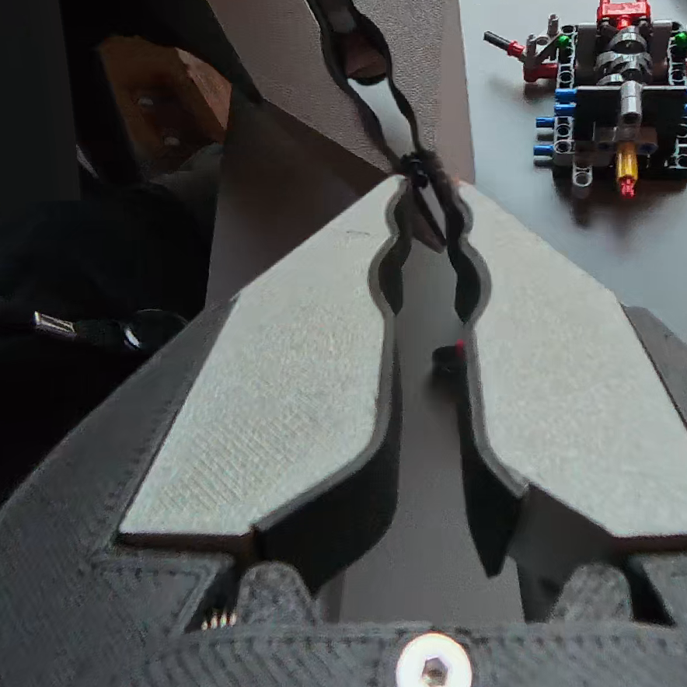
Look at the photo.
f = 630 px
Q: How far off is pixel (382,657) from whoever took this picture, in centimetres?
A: Somewhere near 5.6 centimetres.
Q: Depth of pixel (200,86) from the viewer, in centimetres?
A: It's roughly 119.5 centimetres from the lens.
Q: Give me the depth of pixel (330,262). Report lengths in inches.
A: Around 4.1 inches.
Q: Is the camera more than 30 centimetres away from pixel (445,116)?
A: nope
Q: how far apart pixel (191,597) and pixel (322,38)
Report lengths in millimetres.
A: About 143 millimetres.
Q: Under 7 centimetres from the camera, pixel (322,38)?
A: nope
